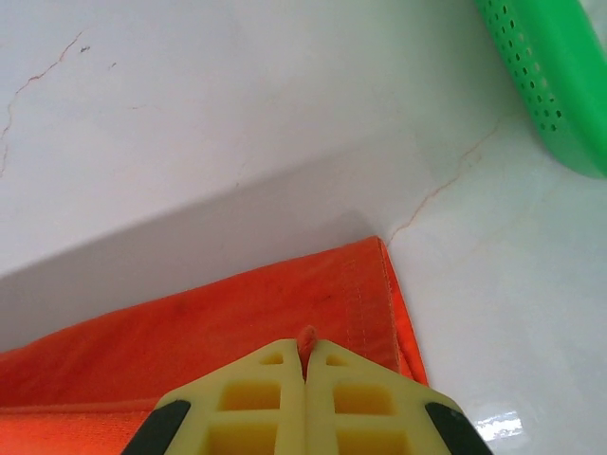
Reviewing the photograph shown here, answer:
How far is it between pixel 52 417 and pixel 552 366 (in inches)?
9.45

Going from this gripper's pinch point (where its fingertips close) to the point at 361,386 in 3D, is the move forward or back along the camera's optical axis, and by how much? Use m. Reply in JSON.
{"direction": "back", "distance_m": 0.022}

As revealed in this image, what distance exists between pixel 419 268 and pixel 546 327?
0.071 metres

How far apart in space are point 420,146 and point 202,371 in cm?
18.0

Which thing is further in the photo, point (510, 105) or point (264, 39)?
point (264, 39)

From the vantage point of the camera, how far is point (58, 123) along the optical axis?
24.6 cm

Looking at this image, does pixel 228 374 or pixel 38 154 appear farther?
pixel 38 154

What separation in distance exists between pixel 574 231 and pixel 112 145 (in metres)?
0.274

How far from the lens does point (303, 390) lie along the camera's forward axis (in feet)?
0.224

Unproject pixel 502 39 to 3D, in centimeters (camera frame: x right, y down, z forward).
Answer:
(10.0, -9.4, 18.3)

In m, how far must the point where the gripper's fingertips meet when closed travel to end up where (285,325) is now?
0.119

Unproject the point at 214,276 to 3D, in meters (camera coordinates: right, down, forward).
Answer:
(-0.052, 0.029, 0.223)

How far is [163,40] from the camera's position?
0.774 ft

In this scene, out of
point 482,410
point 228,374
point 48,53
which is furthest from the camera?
point 48,53

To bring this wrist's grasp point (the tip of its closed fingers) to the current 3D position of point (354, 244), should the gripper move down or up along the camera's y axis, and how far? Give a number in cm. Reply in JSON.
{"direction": "up", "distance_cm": 2.4}

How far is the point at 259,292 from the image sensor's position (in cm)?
22.0

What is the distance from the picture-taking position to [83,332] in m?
0.237

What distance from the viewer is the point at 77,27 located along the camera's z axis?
0.810 feet

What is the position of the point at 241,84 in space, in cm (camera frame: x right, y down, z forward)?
(-3.7, -8.7, 22.6)

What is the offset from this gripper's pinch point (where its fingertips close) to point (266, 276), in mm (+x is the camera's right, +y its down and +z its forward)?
(-22, -5, 124)

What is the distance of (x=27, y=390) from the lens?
0.238 m

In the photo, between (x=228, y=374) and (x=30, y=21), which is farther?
(x=30, y=21)

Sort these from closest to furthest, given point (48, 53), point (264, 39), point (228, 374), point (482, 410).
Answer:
point (228, 374)
point (482, 410)
point (264, 39)
point (48, 53)

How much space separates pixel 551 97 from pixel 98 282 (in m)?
0.264

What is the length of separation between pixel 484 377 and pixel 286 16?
23.4cm

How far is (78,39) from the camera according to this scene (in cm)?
24.6

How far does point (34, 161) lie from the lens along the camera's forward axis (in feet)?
0.812
